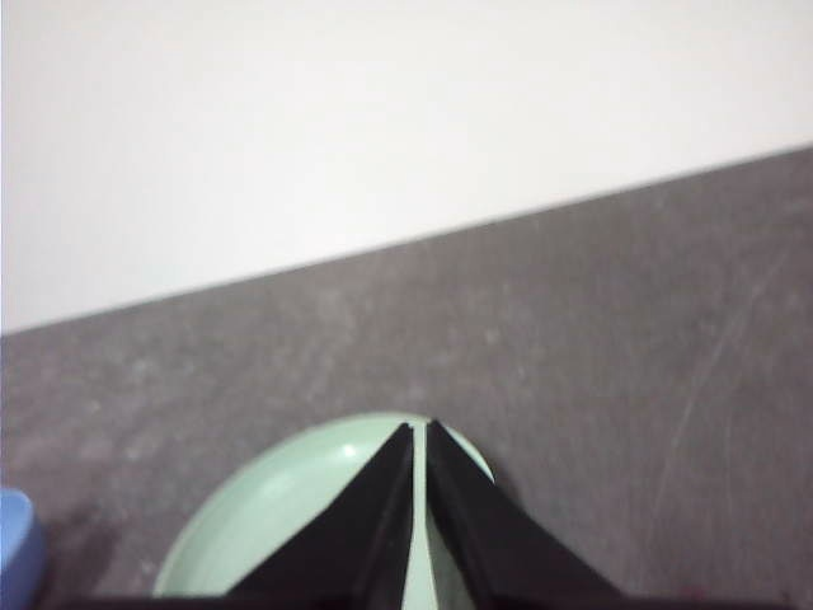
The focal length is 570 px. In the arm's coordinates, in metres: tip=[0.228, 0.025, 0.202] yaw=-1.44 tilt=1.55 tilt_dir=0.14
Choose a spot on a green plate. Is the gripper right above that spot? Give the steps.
Green plate: pixel (275, 514)
Spot straight below the gripper: below the picture
Error right in the picture ≈ -0.153 m
Error up in the picture ≈ 0.195 m
Picture right, in the arm's axes = (cos(yaw), sin(yaw)) = (cos(-1.44), sin(-1.44)) = (0.130, -0.991)
Picture up, in the arm's axes = (-sin(yaw), cos(yaw)) = (0.991, 0.130)
Move = error right × picture right + error up × picture up = -0.153 × (0.130, -0.991) + 0.195 × (0.991, 0.130) = (0.173, 0.177) m
Goal = tip + move = (0.228, 0.025) + (0.173, 0.177) = (0.401, 0.202) m
Length of the move = √(0.173² + 0.177²) = 0.248 m
Lined up (within 0.02 m)? 0.248 ≥ 0.02, so no
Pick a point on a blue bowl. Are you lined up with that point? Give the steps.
Blue bowl: pixel (17, 547)
Spot straight below the gripper: below the picture
Error right in the picture ≈ -0.287 m
Error up in the picture ≈ 0.156 m
Picture right, in the arm's axes = (cos(yaw), sin(yaw)) = (cos(-1.44), sin(-1.44)) = (0.130, -0.991)
Picture up, in the arm's axes = (-sin(yaw), cos(yaw)) = (0.991, 0.130)
Move = error right × picture right + error up × picture up = -0.287 × (0.130, -0.991) + 0.156 × (0.991, 0.130) = (0.117, 0.305) m
Goal = tip + move = (0.228, 0.025) + (0.117, 0.305) = (0.345, 0.330) m
Length of the move = √(0.117² + 0.305²) = 0.327 m
Lined up (within 0.02 m)? 0.327 ≥ 0.02, so no
